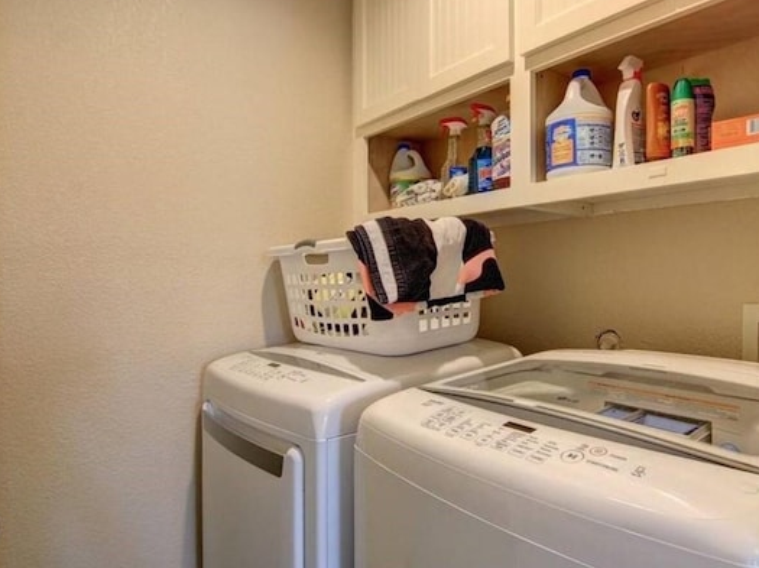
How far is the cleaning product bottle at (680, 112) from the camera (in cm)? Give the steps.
Edge pixels: (681, 77), (681, 156)
Physical span: about 16.5 cm
Span in the image = 156 - 77 = 79 px
Focal length: about 510 px
Depth = focal length * physical span / span in the image = 510 * 16.5 / 79 = 106.5 cm
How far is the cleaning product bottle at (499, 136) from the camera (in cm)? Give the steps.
Edge pixels: (506, 95), (507, 187)
Physical span: about 24.5 cm
Span in the image = sqrt((507 - 506)^2 + (187 - 95)^2) = 92 px
Depth = focal length * physical span / span in the image = 510 * 24.5 / 92 = 135.8 cm
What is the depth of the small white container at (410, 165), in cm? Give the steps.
Edge pixels: (388, 174), (431, 174)
Physical span: about 15.1 cm
Span in the image = 431 - 388 = 43 px
Depth = focal length * physical span / span in the image = 510 * 15.1 / 43 = 179.1 cm
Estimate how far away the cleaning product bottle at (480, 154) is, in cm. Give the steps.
Edge pixels: (483, 104), (480, 192)
Physical span: about 25.6 cm
Span in the image = sqrt((483 - 480)^2 + (192 - 104)^2) = 88 px
Depth = focal length * physical span / span in the image = 510 * 25.6 / 88 = 148.4 cm
